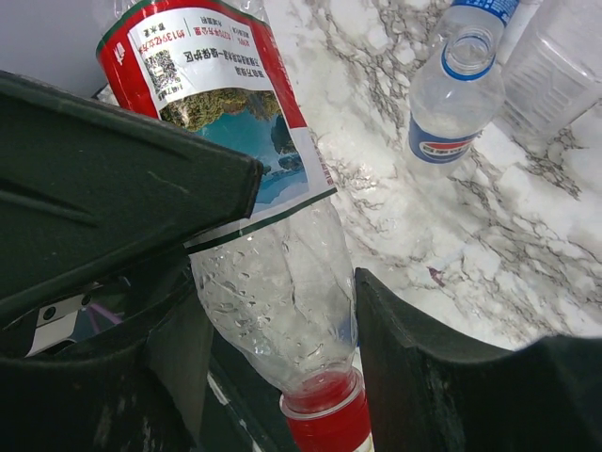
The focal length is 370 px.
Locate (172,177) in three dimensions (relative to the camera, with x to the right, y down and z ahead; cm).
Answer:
(-2.6, -1.0, 7.3)

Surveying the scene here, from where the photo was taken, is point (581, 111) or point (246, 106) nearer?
point (246, 106)

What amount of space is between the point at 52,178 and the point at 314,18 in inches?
19.71

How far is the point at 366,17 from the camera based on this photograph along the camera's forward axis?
473mm

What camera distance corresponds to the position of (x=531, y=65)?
0.306 m

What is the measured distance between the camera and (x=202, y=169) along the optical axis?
0.072 meters

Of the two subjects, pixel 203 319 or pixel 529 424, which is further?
pixel 203 319

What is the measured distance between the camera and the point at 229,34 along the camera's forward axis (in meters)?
0.105

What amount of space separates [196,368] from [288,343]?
2.8 cm

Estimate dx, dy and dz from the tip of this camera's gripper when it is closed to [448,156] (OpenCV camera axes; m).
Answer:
(0.142, -0.087, 0.197)

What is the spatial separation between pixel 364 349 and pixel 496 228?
35.2cm

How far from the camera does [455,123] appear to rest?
0.271 meters

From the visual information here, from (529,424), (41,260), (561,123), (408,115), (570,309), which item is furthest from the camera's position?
(408,115)

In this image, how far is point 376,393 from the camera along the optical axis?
102 millimetres

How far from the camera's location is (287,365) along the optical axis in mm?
116

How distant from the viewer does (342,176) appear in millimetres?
460

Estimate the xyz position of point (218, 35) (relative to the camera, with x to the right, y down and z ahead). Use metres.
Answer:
(-0.024, -0.054, 0.102)

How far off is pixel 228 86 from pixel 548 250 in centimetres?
41.5

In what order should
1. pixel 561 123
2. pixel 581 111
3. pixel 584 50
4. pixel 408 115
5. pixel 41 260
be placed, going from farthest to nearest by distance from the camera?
pixel 408 115 → pixel 561 123 → pixel 581 111 → pixel 584 50 → pixel 41 260

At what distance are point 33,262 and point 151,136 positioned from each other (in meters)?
0.039

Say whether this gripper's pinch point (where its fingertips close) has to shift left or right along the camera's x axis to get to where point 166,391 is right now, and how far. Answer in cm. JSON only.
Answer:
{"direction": "left", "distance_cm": 2.6}

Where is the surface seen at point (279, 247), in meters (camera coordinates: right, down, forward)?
(-0.007, 0.005, 0.107)

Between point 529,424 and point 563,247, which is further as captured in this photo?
point 563,247

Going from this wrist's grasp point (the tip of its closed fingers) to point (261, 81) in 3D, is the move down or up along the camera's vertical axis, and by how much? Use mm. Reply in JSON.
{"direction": "up", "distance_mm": 64}

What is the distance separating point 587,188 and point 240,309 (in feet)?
1.433

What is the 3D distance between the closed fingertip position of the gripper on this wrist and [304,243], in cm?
4.1

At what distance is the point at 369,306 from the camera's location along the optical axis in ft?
0.357
